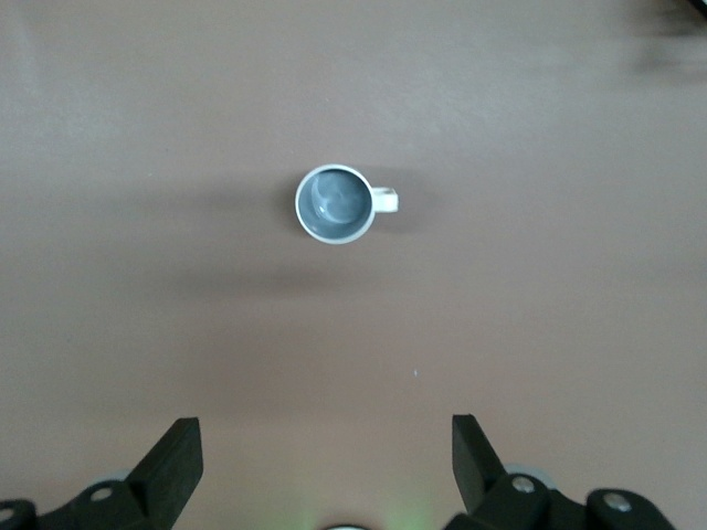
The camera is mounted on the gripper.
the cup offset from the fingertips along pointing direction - 38.5 cm
